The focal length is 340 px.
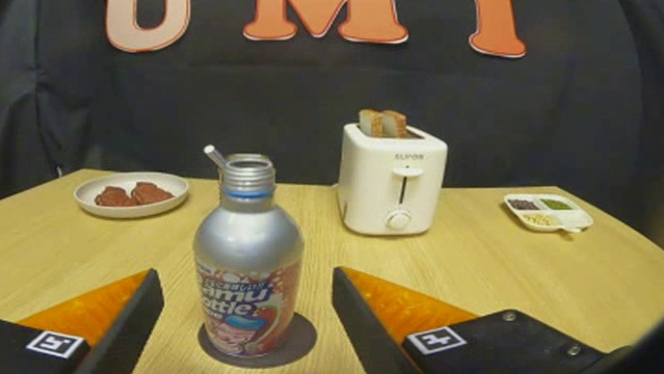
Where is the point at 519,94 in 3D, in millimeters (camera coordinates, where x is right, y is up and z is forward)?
(505, 248, 759)

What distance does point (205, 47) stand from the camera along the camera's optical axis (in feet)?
2.589

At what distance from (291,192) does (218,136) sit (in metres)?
0.350

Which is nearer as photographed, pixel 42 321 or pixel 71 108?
pixel 42 321

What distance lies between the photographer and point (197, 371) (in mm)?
226

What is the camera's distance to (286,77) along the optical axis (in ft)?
2.641

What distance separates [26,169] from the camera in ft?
2.752

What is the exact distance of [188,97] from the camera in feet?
2.780

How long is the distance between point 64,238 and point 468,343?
1.787ft

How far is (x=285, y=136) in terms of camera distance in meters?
0.866

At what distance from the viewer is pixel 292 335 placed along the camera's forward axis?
0.922 ft

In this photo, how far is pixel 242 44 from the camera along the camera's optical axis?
30.68 inches

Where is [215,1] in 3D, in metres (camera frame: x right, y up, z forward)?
(-0.278, 0.565, 0.736)

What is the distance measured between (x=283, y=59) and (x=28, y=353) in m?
0.848

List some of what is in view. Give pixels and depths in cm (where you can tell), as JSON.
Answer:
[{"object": "small divided white dish", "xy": [548, 212]}, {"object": "white plate", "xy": [132, 193], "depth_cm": 56.2}, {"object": "silver bottle", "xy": [249, 258], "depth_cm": 19.6}, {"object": "white toaster", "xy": [391, 181], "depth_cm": 47.9}, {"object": "dark round coaster", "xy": [306, 347], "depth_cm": 26.6}]

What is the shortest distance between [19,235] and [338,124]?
74.6 cm

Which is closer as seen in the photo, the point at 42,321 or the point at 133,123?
the point at 42,321
